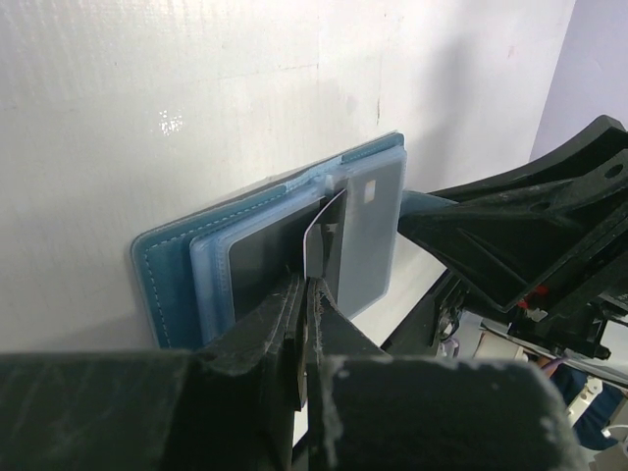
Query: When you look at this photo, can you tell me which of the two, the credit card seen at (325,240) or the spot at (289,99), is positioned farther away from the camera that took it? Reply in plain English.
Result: Between the credit card seen at (325,240) and the spot at (289,99), the more distant from the lens is the credit card seen at (325,240).
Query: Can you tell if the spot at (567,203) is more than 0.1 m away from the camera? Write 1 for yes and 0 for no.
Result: 1
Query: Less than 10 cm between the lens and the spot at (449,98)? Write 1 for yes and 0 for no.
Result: 0
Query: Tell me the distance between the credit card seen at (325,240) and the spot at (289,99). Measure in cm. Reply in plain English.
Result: The real-world distance between the credit card seen at (325,240) and the spot at (289,99) is approximately 5.9 cm.
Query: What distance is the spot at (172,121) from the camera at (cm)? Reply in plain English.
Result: Measured from the camera, the spot at (172,121) is 10.3 cm away.
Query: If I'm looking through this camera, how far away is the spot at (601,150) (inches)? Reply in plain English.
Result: Seen from the camera, the spot at (601,150) lies at a depth of 7.8 in.
